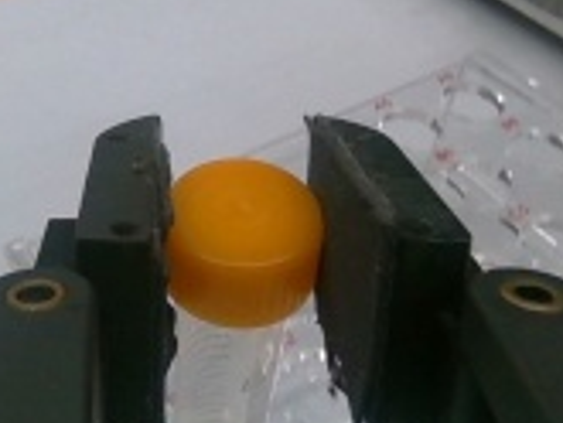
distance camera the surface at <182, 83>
I'd say 324 millimetres.
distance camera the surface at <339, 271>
I'd say 90 millimetres.
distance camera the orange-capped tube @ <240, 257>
I'd say 84 millimetres.
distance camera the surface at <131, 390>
I'd say 78 millimetres.
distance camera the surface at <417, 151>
I'd say 203 millimetres.
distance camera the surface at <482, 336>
I'd say 73 millimetres.
